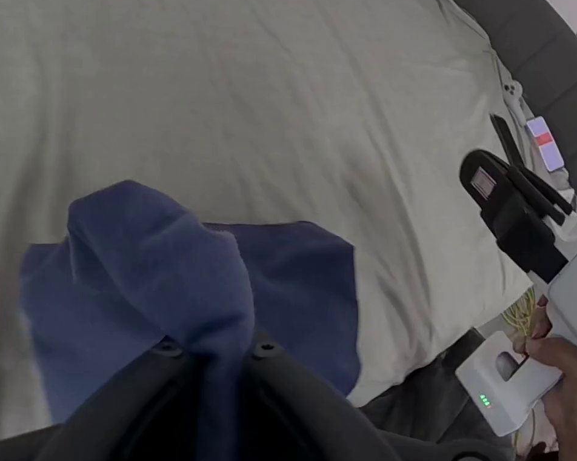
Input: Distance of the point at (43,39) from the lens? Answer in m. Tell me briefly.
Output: The point at (43,39) sits about 0.245 meters away.
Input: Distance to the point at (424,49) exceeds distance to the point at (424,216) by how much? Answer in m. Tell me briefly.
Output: Something like 0.220 meters.
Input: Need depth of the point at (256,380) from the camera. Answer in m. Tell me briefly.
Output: That's 0.084 meters.
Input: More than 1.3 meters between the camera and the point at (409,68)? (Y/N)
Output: N
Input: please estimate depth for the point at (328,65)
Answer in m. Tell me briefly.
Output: 0.453 meters, roughly.
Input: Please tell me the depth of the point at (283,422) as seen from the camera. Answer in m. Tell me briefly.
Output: Its depth is about 0.072 meters.
